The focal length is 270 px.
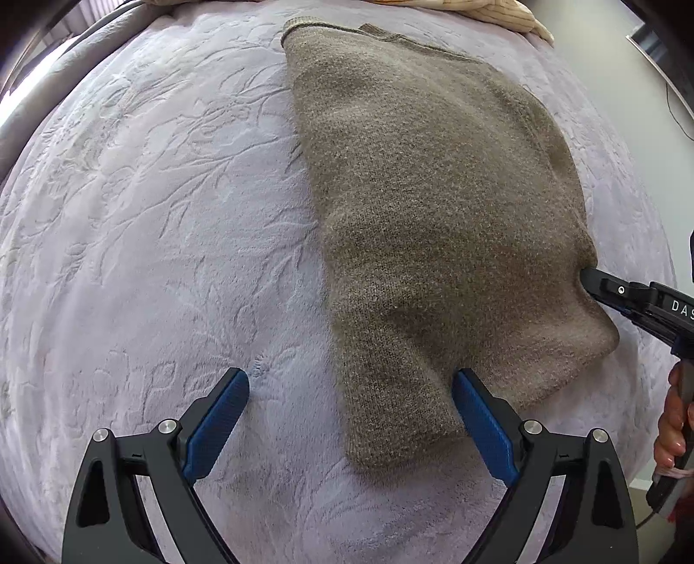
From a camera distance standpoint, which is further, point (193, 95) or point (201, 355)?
point (193, 95)

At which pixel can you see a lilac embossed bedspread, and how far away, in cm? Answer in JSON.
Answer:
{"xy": [152, 208], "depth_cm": 13.2}

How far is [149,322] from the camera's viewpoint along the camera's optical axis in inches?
4.76

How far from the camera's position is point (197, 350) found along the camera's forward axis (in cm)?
12.3

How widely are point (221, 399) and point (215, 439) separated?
0.056 feet

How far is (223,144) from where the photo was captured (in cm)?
14.7

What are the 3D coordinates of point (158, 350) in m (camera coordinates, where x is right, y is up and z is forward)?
(-0.105, -0.031, 0.120)

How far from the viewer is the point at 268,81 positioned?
0.164 meters

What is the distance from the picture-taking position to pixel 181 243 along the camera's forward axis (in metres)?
0.131

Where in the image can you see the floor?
(625, 87)

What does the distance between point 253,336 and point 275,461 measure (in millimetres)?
69

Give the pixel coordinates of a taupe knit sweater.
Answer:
(438, 208)

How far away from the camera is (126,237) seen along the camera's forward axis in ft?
0.412

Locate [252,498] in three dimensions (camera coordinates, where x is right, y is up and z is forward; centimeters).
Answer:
(-5.3, -11.4, 11.1)

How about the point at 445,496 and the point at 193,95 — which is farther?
the point at 193,95

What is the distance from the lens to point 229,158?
14.5 centimetres

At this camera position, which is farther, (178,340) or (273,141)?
(273,141)

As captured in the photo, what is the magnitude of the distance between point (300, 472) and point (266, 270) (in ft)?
0.360

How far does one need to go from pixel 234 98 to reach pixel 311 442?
0.246 m

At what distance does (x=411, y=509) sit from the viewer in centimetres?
11.6
